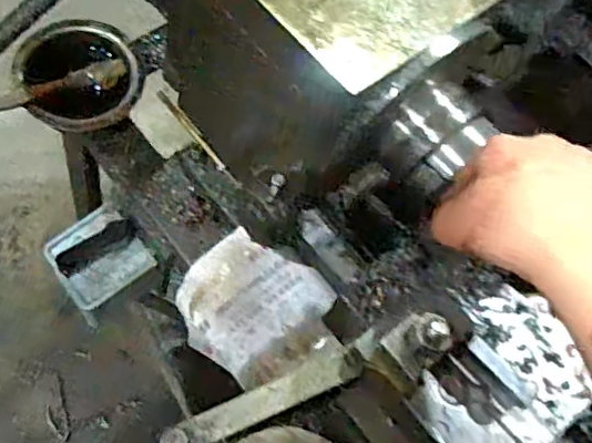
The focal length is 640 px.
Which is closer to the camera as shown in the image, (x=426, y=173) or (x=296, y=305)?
(x=426, y=173)

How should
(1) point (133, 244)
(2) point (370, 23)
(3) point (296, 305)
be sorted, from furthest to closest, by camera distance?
(1) point (133, 244)
(3) point (296, 305)
(2) point (370, 23)

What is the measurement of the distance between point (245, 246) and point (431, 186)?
0.225 m

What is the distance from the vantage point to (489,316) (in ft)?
1.503

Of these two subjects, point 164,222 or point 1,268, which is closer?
point 164,222

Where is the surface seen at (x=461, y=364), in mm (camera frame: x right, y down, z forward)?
(95, 85, 428)

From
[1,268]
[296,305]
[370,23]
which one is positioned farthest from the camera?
[1,268]

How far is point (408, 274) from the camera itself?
1.659 feet

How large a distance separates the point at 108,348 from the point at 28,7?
0.937 metres

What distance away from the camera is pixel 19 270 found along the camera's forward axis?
136.0cm

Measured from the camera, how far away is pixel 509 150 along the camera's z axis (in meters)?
0.389

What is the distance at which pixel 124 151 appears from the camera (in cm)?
68.0

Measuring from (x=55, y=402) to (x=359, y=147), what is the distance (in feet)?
3.306

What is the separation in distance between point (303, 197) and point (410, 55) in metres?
0.162

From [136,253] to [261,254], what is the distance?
0.149m

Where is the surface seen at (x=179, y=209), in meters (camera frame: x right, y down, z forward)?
(-0.123, -0.012, 0.653)

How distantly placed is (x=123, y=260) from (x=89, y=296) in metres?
0.052

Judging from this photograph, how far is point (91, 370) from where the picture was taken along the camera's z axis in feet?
4.138

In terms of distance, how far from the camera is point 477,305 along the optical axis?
0.457 m

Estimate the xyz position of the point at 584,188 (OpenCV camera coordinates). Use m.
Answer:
(0.141, -0.018, 0.362)

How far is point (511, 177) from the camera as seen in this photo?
0.372 meters

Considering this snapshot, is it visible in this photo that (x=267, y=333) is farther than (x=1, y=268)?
No

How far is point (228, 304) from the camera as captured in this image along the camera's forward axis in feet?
2.066
